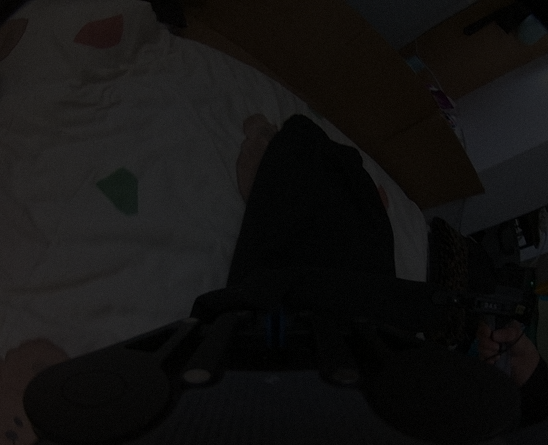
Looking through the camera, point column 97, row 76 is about 19.2 centimeters away.
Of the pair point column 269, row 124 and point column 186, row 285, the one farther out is point column 269, row 124.
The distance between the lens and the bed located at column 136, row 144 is 22.2 centimeters.
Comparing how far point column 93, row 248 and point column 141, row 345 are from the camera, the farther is point column 93, row 248.
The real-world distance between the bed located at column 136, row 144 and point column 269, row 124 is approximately 19.8 centimeters.
